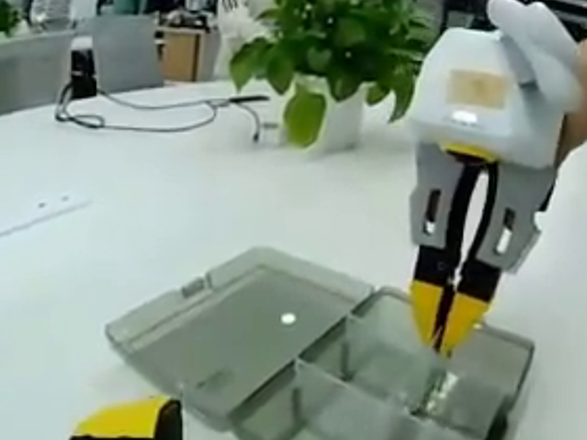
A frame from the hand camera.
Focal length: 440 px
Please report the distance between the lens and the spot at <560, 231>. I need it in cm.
around 51.1 centimetres

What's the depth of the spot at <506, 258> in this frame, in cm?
around 21.8 centimetres

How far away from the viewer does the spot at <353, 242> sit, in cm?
around 45.8 centimetres

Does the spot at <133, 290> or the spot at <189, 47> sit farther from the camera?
the spot at <189, 47>

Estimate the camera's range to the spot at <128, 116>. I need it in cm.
around 88.5 centimetres

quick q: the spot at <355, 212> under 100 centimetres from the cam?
yes

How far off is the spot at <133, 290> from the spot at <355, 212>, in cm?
around 28.2 centimetres

